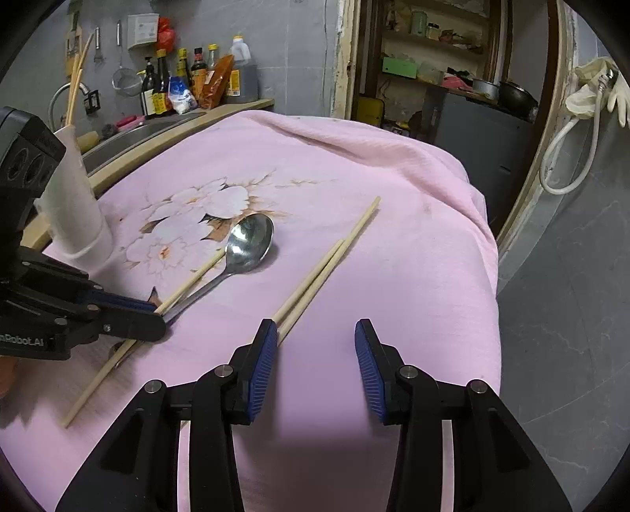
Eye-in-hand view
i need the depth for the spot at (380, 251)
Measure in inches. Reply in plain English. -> The camera is separated from the spot at (380, 251) by 7.0 in.
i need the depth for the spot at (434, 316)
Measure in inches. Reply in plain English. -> The camera is separated from the spot at (434, 316) by 5.3 in.
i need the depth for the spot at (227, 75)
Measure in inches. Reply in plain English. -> The camera is separated from the spot at (227, 75) by 22.1 in.
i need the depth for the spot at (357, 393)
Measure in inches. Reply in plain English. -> The camera is separated from the spot at (357, 393) by 4.2 in.
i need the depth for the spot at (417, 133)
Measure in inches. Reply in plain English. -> The camera is separated from the spot at (417, 133) by 50.7 in.
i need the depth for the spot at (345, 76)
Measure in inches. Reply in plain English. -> The camera is separated from the spot at (345, 76) by 22.7 in.
